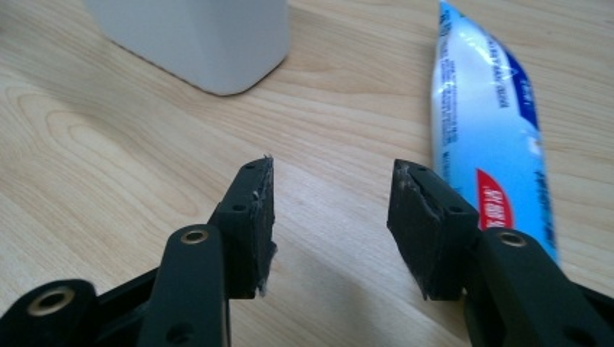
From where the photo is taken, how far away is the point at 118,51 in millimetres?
228

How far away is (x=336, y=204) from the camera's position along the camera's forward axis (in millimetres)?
152

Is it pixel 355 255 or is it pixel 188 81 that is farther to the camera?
pixel 188 81

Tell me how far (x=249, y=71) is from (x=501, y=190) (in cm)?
14.5

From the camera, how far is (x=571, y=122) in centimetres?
18.1

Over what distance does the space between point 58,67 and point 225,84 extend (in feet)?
0.44

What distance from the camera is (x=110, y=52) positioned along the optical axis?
0.23m

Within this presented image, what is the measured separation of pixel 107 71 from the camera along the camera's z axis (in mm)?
214

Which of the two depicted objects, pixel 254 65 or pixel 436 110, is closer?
pixel 436 110

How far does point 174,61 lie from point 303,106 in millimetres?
83

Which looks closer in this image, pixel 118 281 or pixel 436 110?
pixel 118 281

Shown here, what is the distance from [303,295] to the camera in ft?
0.42

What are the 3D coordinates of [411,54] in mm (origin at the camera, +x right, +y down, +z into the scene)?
(74, -83, 219)

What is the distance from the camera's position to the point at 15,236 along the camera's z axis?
14.5cm

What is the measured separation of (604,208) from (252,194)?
170 millimetres

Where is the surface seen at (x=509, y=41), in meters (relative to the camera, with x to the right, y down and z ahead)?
(0.148, -0.097, 0.228)

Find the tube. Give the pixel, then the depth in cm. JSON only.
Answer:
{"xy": [494, 122], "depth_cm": 13.8}

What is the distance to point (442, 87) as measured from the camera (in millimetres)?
173
